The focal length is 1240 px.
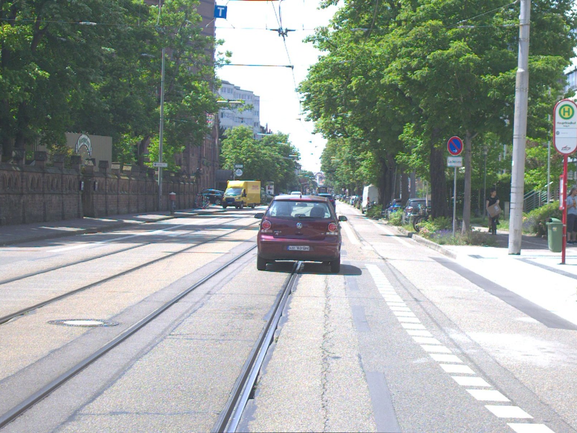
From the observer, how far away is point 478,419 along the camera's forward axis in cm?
849

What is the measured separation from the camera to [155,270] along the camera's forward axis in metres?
22.9

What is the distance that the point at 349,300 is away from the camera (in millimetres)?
17655

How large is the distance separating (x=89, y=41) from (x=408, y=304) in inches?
1719

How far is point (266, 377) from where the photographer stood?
10.2 metres

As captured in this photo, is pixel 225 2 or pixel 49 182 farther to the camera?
pixel 49 182

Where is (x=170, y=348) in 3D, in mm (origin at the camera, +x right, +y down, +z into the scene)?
(-1115, 1240, 11691)

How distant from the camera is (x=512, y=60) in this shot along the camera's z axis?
39075 mm

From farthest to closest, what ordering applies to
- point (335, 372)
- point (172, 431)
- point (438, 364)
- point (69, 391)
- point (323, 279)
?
1. point (323, 279)
2. point (438, 364)
3. point (335, 372)
4. point (69, 391)
5. point (172, 431)

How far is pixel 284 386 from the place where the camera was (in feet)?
31.7

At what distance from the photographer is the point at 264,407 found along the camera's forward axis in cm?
871

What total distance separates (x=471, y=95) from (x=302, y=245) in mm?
17711

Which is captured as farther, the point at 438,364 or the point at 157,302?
the point at 157,302

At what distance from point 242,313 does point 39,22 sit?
40603 millimetres

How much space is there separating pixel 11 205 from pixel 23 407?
36150mm

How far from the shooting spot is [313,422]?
8.17 meters

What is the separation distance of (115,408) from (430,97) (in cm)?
3460

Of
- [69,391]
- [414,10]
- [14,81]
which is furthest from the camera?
[14,81]

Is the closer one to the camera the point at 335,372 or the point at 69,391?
the point at 69,391

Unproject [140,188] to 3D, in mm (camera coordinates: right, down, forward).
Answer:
(-8607, -1630, 71863)

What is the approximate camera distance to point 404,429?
26.0 feet

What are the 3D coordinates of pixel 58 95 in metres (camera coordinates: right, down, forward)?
(-10.82, -5.65, 58.18)

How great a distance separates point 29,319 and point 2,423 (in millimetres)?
6263
